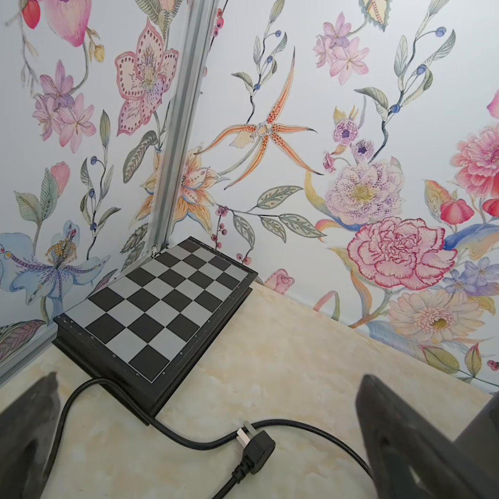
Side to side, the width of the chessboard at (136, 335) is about 16 cm.
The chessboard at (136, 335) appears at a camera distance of 38 cm.
